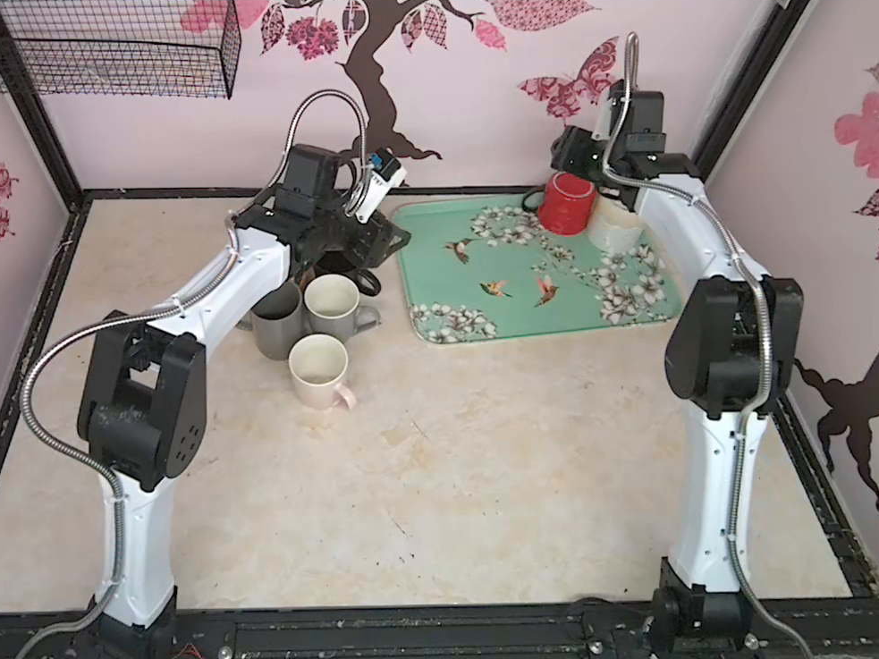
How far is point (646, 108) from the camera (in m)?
0.797
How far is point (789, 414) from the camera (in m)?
1.004
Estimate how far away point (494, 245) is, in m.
1.147
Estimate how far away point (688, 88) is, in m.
1.148
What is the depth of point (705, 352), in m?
0.604
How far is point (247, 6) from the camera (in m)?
0.993
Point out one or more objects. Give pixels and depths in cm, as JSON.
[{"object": "black wire basket", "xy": [183, 13], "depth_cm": 95.4}]
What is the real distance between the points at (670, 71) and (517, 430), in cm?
67.1
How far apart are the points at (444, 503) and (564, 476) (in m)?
0.171
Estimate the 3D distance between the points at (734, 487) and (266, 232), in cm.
52.8
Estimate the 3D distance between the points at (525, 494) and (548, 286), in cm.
35.6
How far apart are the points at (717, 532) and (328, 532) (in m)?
0.452
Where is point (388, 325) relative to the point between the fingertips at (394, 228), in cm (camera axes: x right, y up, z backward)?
-0.3, -15.1, -11.7
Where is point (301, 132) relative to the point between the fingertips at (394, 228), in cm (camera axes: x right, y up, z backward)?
-11.7, 10.3, 18.4
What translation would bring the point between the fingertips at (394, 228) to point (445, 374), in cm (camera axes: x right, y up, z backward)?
8.2, -22.0, -6.4
